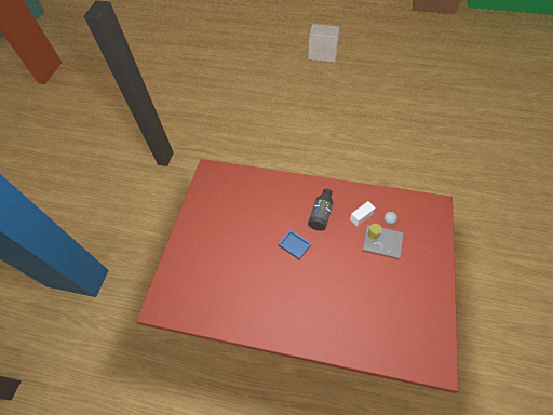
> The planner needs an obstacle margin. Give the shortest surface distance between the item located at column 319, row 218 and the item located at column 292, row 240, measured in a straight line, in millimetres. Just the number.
43
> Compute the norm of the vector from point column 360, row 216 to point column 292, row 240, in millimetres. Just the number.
218
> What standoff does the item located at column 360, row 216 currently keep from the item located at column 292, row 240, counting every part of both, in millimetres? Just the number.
151
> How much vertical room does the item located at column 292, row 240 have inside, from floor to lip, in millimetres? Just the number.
10
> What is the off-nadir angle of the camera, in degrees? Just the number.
31
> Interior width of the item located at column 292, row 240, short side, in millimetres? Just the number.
50
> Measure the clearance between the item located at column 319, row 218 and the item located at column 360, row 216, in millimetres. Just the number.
61
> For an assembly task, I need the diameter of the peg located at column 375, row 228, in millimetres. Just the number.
34
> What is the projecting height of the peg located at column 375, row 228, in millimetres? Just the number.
37
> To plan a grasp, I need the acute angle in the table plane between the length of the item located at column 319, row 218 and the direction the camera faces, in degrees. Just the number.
22
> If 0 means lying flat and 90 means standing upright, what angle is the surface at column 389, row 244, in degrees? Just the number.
1
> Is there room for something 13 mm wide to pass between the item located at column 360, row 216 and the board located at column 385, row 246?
yes
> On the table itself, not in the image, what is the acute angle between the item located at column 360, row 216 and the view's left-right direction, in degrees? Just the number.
38
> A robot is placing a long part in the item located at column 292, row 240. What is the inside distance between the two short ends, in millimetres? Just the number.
67
